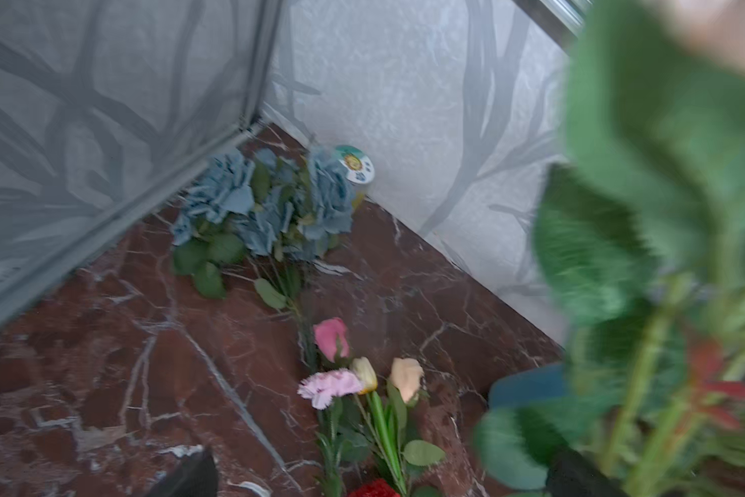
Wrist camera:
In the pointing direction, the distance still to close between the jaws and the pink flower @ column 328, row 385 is 22 centimeters.
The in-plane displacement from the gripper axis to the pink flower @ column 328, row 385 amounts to 6 centimeters left and 18 centimeters down.
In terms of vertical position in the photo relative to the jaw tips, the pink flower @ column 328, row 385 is further up.
